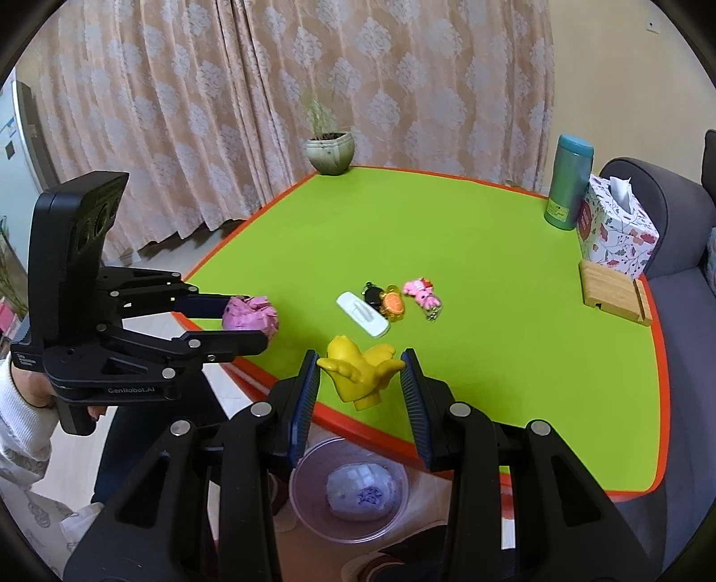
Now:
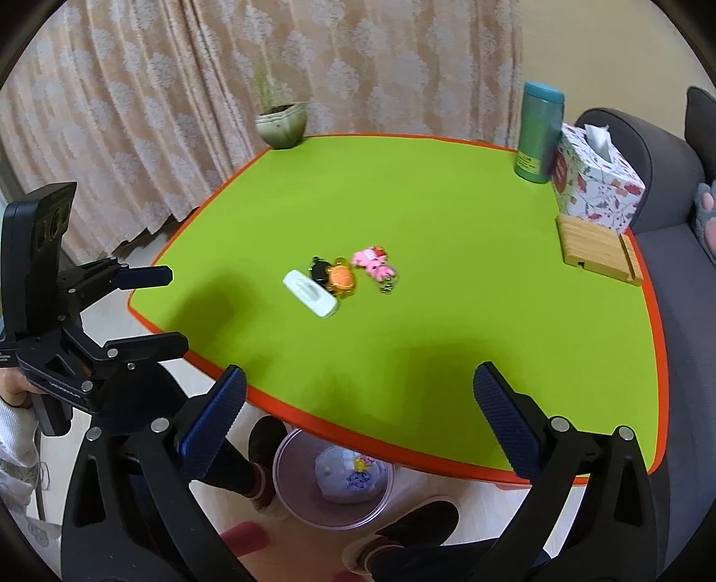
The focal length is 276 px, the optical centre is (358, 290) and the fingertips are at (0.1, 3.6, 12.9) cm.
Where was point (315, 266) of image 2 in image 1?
[368, 291]
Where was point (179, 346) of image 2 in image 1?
[258, 344]
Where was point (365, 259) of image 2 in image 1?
[414, 289]
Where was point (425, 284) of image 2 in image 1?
[465, 315]
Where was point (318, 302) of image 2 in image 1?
[371, 323]
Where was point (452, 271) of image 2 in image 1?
[487, 306]
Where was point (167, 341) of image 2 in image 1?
[247, 338]
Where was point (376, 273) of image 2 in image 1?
[424, 302]
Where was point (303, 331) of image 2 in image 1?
[356, 347]
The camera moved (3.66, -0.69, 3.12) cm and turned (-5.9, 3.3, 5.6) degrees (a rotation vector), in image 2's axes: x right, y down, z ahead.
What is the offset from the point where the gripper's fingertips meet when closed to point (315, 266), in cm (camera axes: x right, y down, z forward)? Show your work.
Same point in image 1: (368, 291)
Lens distortion: small
Without the rotation = (368, 291) rotated by (5.9, -3.3, -5.6) degrees = (351, 262)
Shift in x = 351 - 315 = 36 px
Pixels from centre = 351 - 358 = -7 px
Depth = (focal length * move right - pixels from centre * move ahead) / shift = (276 * 3.66 - (-7) * 3.12) / 36 = (1010.16 - (-21.84)) / 36 = 1032 / 36 = 28.7 cm
Right of the camera = (x - centre x) * depth / focal length = (315 - 358) * 28.7 / 276 = -4.5 cm
Down from the camera = (y - centre y) * depth / focal length = (266 - 290) * 28.7 / 276 = -2.5 cm
From the fingertips = (right, down, depth) - fingertips = (-4.5, -2.5, 28.7) - (0.1, 3.6, 12.9) = (-4.6, -6.1, 15.8) cm
Between the fingers? no
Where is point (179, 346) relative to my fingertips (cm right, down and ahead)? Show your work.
Same point in image 1: (258, 344)
Lens distortion: too large to triangulate
Depth ~ 13.5 cm
Right of the camera ~ -10.5 cm
Down from the camera ~ 3.3 cm
From the fingertips = (right, down, depth) - fingertips = (-10.5, 3.3, 13.5) - (0.1, 3.6, 12.9) = (-10.6, -0.3, 0.6) cm
Between the fingers? no
